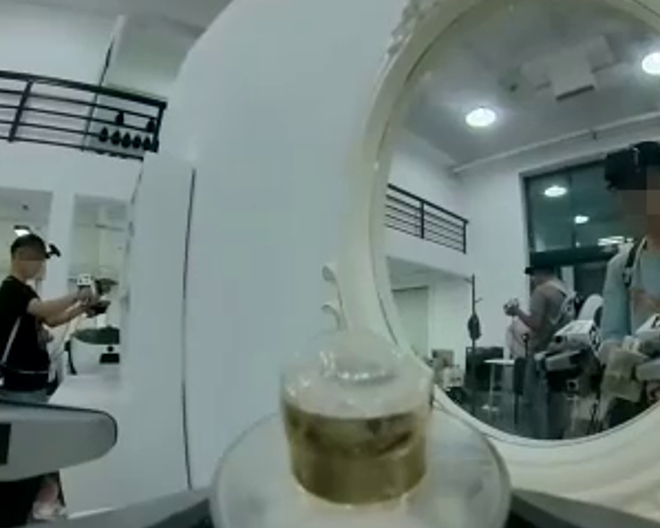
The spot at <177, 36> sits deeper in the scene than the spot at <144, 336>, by 2.8 m.
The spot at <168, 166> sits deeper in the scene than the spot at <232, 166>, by 0.4 m.
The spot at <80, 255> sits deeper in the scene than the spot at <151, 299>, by 1.7 m.
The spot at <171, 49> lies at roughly 4.2 m from the camera.
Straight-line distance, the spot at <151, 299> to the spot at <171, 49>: 4.4 m.
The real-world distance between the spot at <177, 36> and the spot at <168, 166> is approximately 4.1 m.
